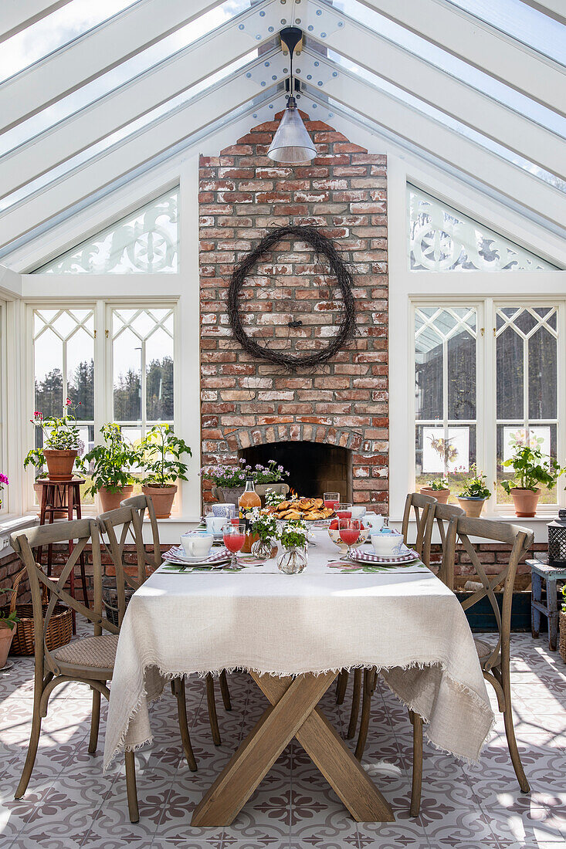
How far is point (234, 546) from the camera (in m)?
2.602
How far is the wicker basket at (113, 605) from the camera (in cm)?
423.4
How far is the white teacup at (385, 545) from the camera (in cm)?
267.8
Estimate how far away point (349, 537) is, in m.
2.711
